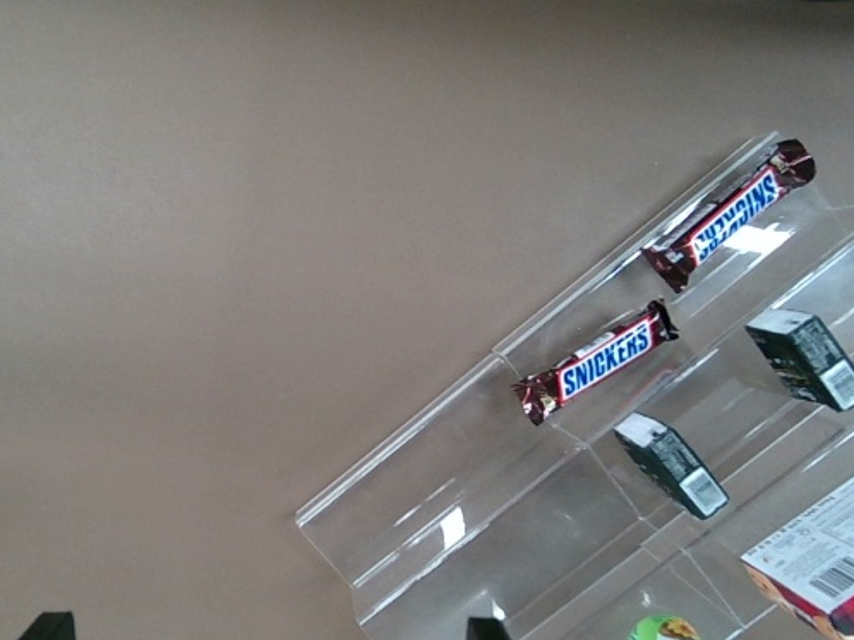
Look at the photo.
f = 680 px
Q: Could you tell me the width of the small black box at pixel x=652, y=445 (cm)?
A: 3.5 cm
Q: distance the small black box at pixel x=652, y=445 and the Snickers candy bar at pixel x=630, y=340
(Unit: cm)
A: 9.8 cm
